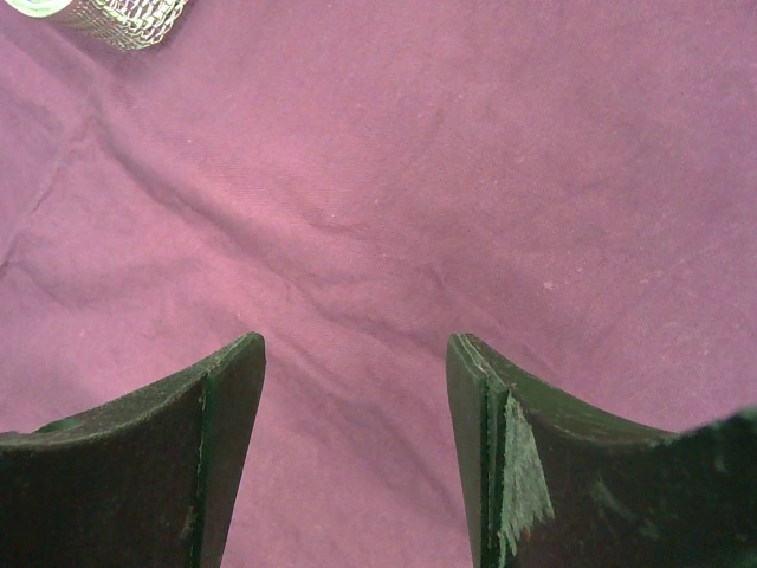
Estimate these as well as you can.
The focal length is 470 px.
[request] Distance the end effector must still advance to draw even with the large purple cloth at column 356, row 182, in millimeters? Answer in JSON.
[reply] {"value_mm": 120}
